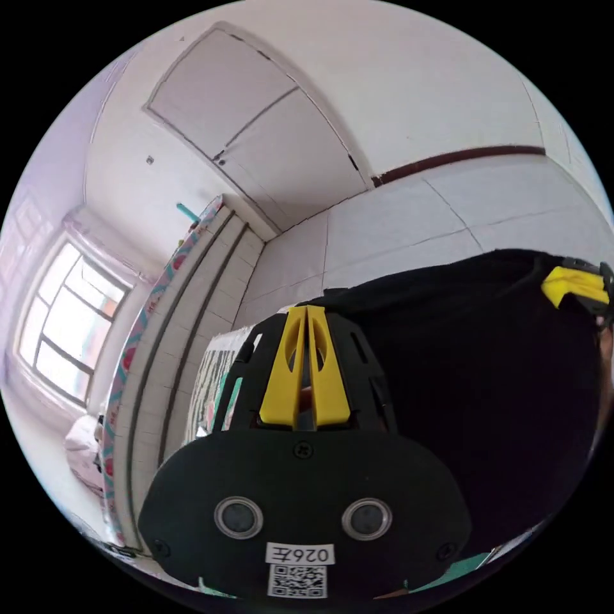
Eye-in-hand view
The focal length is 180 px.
Which is further into the scene, the surface at [178, 316] or the surface at [158, 345]?
Answer:
Of the surface at [178, 316] and the surface at [158, 345], the one with the larger depth is the surface at [178, 316].
Please tell me whether the surface at [343, 423] or the surface at [268, 224] is farther from the camera.
Answer:
Looking at the surface at [343, 423] and the surface at [268, 224], the one further back is the surface at [268, 224].
Give me the range from the camera to the surface at [368, 391].
Answer:
The image puts the surface at [368, 391] at a depth of 71 millimeters.
What depth would a depth sensor at the camera report for the surface at [358, 420]?
Answer:
Measured from the camera, the surface at [358, 420] is 60 millimeters away.
Looking at this photo, what's the depth of the surface at [179, 394]?
Answer:
The estimated depth of the surface at [179, 394] from the camera is 1085 millimeters.
Straight-line distance, the surface at [268, 224] to the surface at [368, 391]?
Answer:
The distance from the surface at [268, 224] to the surface at [368, 391] is 2161 millimeters.
